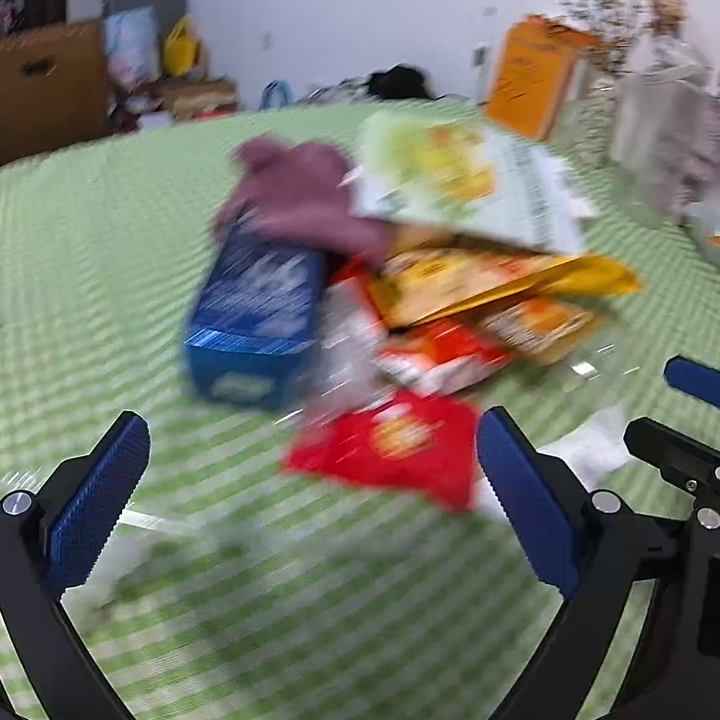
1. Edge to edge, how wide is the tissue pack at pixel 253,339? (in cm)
6.2cm or so.
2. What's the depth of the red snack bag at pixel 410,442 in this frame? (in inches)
Looks like 7.6in.
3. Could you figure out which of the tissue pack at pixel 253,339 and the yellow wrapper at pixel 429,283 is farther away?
The yellow wrapper lies farther out.
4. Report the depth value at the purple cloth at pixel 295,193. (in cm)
That's 25.3cm.
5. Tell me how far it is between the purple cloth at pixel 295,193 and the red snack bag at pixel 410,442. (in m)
I'd say 0.157m.
